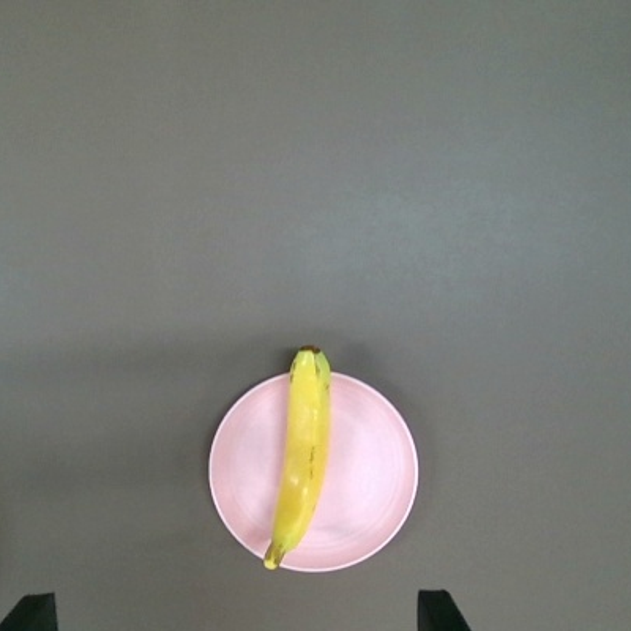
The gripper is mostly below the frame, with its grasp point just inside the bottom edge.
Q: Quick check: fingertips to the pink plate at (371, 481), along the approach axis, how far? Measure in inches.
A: 16.6 inches
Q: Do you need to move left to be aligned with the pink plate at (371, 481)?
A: no
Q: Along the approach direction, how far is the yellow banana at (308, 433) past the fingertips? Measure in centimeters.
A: 36.7 centimeters
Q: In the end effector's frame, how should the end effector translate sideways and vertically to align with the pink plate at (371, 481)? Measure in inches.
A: right by 4.1 inches, down by 3.4 inches
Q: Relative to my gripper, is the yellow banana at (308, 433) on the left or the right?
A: right
